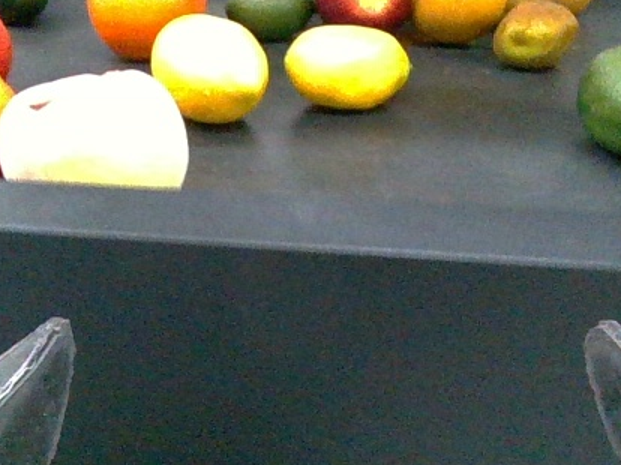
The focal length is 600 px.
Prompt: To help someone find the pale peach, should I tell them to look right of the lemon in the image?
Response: no

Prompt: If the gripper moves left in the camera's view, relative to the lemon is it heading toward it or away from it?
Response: toward it

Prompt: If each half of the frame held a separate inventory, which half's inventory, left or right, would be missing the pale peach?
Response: right

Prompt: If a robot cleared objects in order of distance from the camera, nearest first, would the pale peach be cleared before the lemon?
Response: yes

